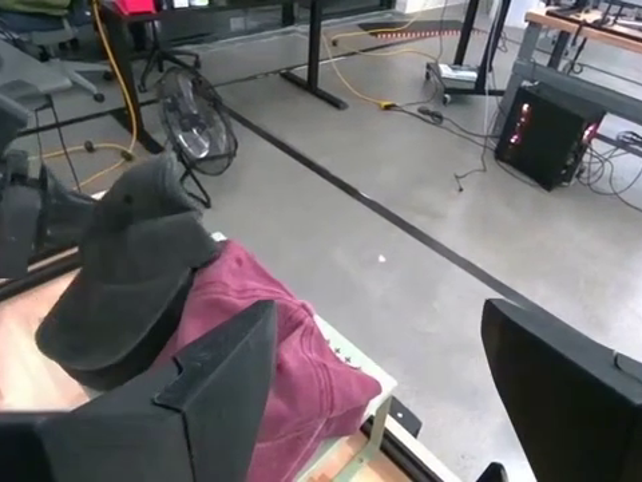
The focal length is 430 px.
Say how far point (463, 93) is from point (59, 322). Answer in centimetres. I'd say 354.3 centimetres.
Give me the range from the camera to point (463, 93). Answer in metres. Around 3.422 metres.
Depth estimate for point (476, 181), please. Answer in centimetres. It's 259.6 centimetres away.
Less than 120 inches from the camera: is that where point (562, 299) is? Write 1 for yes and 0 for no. 1
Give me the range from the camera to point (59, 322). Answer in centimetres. Point (59, 322) sits about 42.5 centimetres away.
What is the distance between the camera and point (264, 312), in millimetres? Approximately 96 millimetres.
